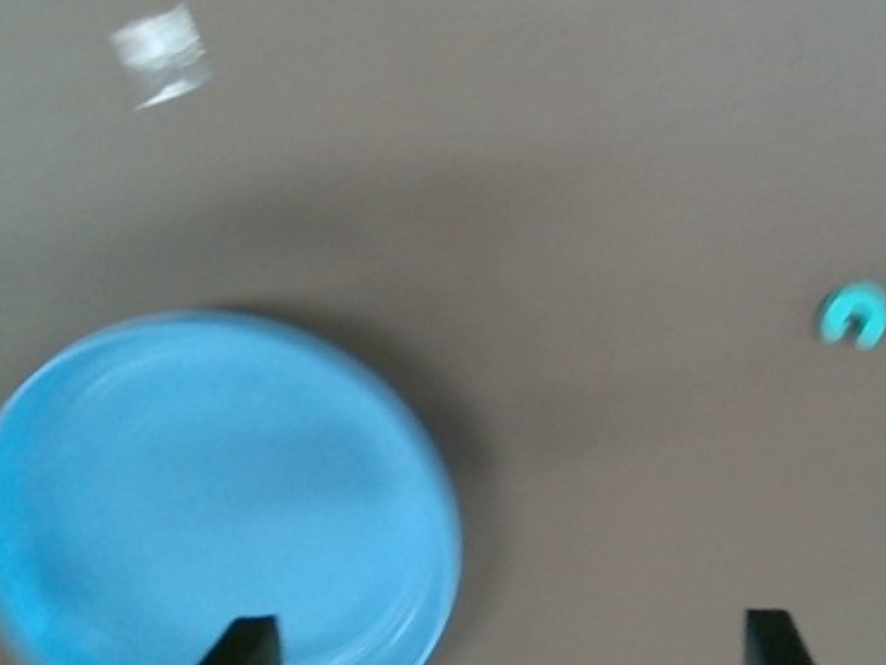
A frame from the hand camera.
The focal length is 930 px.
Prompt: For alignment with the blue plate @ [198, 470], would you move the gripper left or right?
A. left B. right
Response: A.

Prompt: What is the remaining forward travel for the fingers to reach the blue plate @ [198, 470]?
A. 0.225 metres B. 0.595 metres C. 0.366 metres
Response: A.

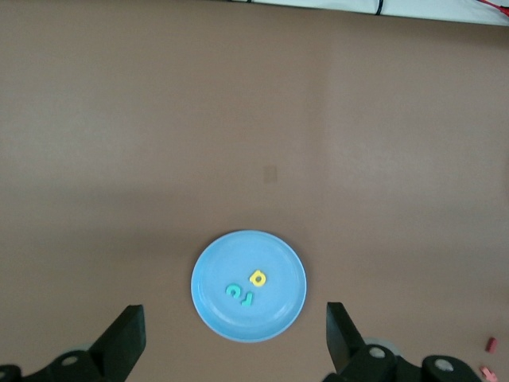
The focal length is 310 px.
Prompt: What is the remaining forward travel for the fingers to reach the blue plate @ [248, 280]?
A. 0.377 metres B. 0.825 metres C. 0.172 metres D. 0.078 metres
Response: A.

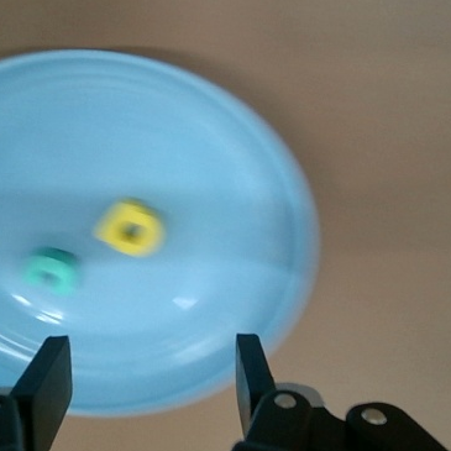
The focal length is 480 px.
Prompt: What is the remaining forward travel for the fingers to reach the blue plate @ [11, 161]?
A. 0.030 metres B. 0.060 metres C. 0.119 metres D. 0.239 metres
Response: B.

